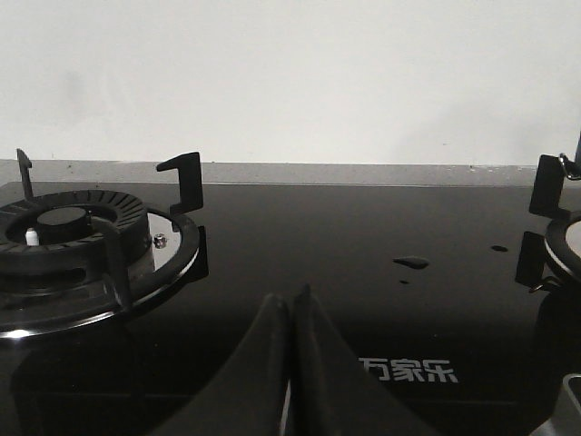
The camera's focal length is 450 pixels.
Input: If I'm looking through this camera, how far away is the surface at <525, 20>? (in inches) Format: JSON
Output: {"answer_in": 19.6}
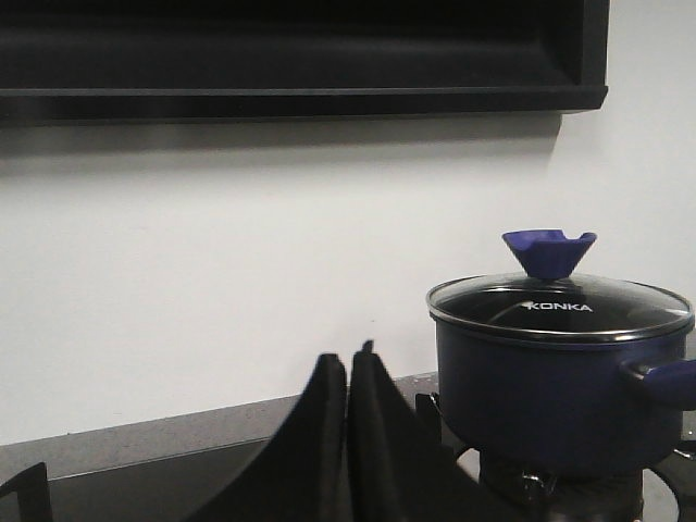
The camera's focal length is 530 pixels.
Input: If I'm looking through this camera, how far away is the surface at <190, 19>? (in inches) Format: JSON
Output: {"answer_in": 19.8}
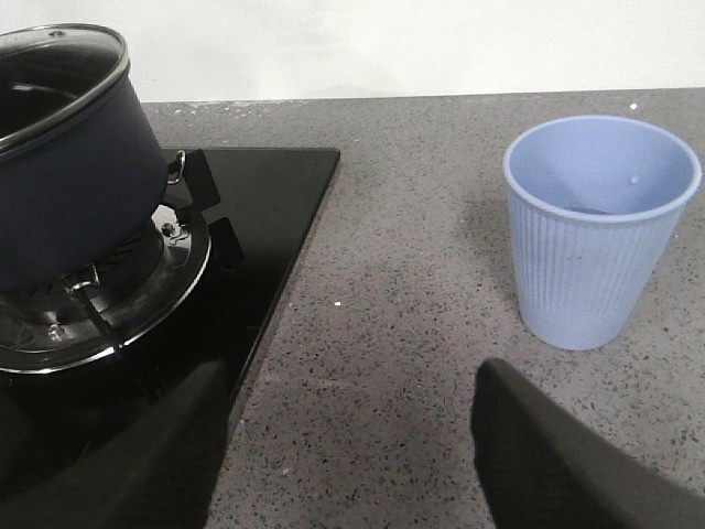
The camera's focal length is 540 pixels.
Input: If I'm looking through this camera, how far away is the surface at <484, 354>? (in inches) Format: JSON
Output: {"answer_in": 12.1}
